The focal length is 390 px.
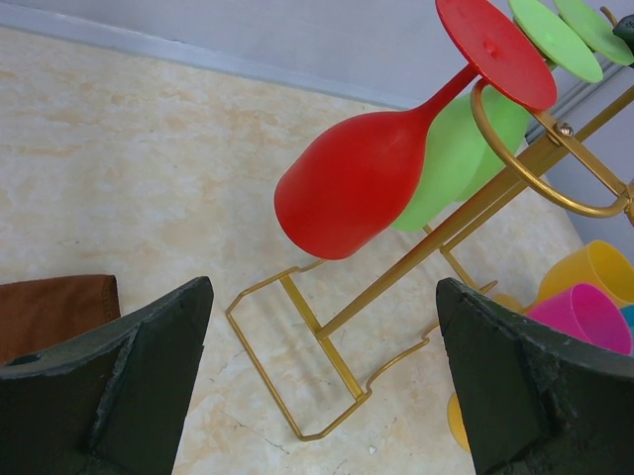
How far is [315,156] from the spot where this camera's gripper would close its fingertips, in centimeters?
12.0

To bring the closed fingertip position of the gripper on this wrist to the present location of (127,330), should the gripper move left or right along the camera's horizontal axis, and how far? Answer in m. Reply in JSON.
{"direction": "left", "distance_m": 0.049}

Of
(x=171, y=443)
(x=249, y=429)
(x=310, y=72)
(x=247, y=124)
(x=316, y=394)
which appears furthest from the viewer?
(x=310, y=72)

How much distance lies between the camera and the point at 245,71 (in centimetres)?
61.4

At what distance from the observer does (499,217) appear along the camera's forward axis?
0.70 metres

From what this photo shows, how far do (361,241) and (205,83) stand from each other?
1.381 feet

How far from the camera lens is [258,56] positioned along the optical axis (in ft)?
2.05

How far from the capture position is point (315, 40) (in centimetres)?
61.9

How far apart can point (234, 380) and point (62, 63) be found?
443 mm

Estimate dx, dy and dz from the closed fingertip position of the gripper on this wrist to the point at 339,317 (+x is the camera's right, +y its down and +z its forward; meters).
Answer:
(0.014, 0.052, 0.197)

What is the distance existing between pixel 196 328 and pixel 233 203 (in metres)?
0.36

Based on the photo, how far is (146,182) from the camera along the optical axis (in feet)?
1.47

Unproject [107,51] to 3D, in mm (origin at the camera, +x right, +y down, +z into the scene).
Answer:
(-291, -253, 519)

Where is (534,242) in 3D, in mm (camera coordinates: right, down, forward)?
(388, 9, 702)

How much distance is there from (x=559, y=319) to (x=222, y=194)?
0.40 m

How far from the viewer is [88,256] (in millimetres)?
381

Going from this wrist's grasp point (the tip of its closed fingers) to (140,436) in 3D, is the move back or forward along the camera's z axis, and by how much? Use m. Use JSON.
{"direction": "back", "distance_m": 0.056}

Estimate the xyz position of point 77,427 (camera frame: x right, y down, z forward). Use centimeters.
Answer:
(-4.5, 3.5, 7.0)

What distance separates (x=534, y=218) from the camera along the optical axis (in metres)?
0.74

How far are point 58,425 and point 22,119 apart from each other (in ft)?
1.60

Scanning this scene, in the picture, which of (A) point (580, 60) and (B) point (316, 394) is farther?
(B) point (316, 394)

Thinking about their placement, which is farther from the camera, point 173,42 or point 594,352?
point 173,42

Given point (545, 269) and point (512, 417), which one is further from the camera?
point (545, 269)

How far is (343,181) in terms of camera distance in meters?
0.23

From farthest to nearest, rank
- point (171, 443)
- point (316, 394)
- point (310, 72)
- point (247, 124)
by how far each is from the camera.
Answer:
1. point (310, 72)
2. point (247, 124)
3. point (316, 394)
4. point (171, 443)

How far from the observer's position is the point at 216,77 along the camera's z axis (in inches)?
22.77

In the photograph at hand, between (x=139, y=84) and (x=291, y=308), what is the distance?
362 mm
